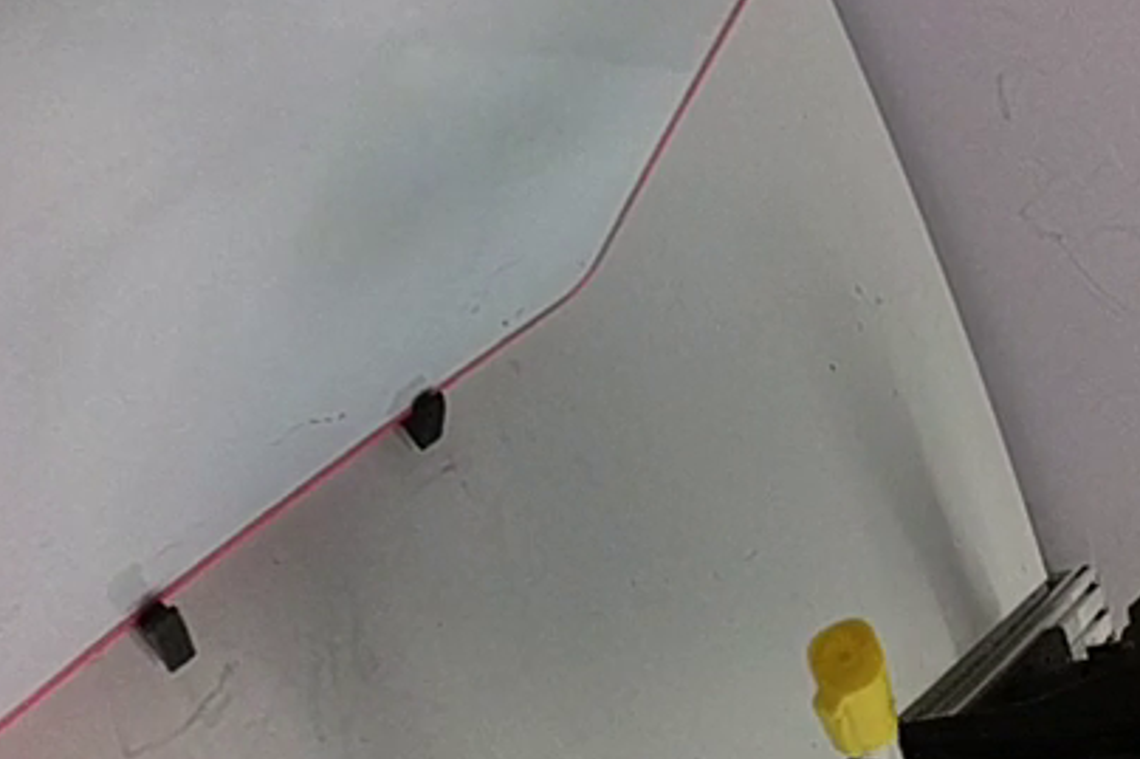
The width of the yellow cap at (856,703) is 12 millimeters.
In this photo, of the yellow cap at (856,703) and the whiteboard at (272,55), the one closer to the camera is the yellow cap.
